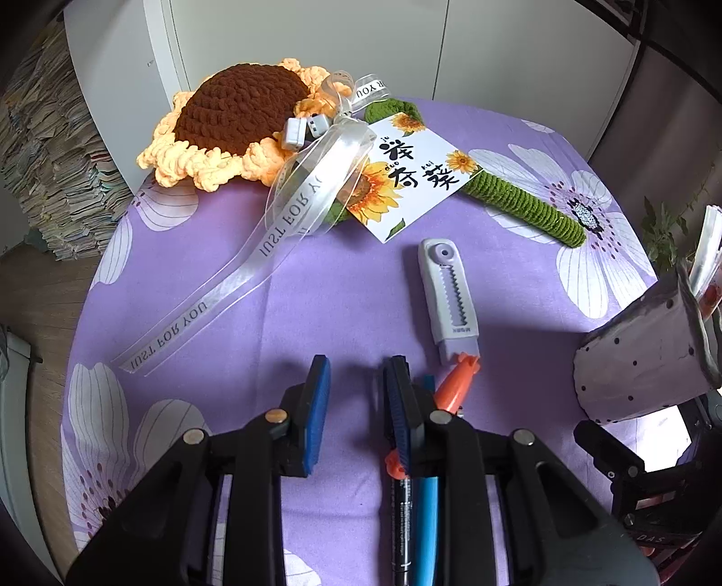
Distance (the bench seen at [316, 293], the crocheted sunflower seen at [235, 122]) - 15.4 centimeters
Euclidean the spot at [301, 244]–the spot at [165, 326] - 10.8 centimeters
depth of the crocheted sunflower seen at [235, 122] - 17.1 centimeters
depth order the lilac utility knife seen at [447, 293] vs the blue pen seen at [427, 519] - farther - The lilac utility knife
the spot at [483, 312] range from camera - 16.1 centimeters
